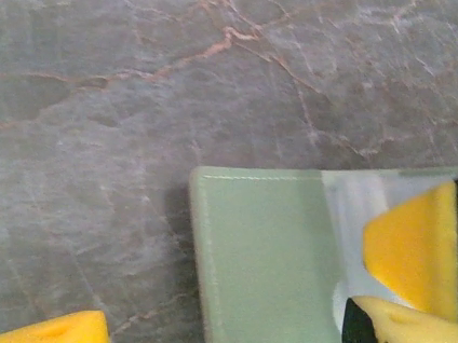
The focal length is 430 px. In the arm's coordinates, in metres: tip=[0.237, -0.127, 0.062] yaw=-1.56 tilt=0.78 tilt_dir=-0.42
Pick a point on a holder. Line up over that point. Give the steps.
Holder: pixel (267, 302)
Spot straight below the gripper: (167, 302)
Gap right in the picture ≈ 0.036 m
Gap up in the picture ≈ -0.001 m
Picture right, in the arm's axes = (cos(yaw), sin(yaw)) = (cos(-1.56), sin(-1.56)) = (0.011, -1.000)
Picture up, in the arm's axes = (-sin(yaw), cos(yaw)) = (1.000, 0.011)
Move = gap right × picture right + gap up × picture up = 0.036 × (0.011, -1.000) + (-0.001) × (1.000, 0.011) = (-0.001, -0.036) m
New position = tip + move = (0.237, -0.127) + (-0.001, -0.036) = (0.236, -0.163) m
Length of the move = √((-0.001)² + (-0.036)²) = 0.036 m
Lined up before the move (within 0.02 m)? 0.036 ≥ 0.02, so no
